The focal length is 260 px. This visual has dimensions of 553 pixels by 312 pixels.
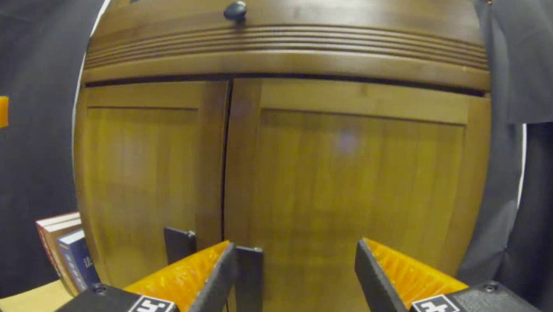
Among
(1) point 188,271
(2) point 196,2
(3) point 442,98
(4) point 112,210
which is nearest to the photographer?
(1) point 188,271

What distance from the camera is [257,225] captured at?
0.24 meters

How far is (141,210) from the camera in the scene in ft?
0.90

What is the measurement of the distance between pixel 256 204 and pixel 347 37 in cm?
19.9

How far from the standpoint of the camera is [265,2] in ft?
0.70

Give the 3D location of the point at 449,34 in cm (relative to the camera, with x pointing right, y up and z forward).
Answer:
(17.1, 13.7, 17.7)

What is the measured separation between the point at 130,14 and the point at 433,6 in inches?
15.14

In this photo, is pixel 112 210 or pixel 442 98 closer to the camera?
pixel 442 98

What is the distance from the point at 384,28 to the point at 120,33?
0.33 m

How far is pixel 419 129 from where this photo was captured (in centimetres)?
19.7

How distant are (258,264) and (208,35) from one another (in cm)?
27.7

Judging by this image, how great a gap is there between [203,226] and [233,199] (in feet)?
0.18

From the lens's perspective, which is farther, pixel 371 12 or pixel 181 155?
pixel 181 155

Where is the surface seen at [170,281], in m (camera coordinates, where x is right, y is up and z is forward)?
(-0.051, -0.068, 0.098)

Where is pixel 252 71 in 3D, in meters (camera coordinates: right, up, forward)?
(-0.023, 0.088, 0.217)

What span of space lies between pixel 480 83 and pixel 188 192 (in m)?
0.33

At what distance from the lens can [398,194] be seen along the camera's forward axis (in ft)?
0.69

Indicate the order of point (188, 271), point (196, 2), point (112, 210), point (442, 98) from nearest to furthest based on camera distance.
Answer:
1. point (188, 271)
2. point (442, 98)
3. point (196, 2)
4. point (112, 210)

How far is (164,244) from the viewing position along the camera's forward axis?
27.3cm

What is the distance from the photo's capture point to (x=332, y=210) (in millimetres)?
225

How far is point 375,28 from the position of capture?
19.3 centimetres

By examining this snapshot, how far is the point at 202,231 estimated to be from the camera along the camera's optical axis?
10.09 inches

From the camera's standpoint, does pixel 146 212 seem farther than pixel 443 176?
Yes
